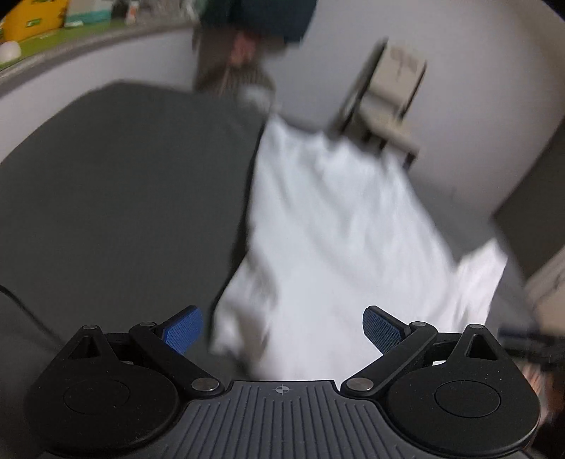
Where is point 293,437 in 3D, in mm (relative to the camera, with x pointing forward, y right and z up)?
(49, 1, -36)

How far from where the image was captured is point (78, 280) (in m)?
0.178

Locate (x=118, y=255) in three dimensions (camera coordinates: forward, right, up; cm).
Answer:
(20.9, -14.6, 0.4)

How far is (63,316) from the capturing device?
0.512 ft

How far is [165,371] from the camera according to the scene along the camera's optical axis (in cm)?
7.1

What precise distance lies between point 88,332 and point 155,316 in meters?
0.114

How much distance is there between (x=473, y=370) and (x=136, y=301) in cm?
21.7

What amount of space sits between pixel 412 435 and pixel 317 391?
0.087 ft

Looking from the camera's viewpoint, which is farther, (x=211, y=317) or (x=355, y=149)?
(x=355, y=149)

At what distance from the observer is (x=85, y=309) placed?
169mm

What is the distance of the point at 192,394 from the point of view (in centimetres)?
6.2

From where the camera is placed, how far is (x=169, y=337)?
10.6cm

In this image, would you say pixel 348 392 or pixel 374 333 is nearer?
pixel 348 392

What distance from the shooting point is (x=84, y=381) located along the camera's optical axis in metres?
0.056

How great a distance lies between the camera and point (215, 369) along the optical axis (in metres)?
0.190

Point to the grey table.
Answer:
(124, 194)

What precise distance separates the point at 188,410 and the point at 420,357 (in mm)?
74

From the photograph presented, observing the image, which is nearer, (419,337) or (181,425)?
(181,425)

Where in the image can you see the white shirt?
(335, 230)

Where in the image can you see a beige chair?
(385, 99)
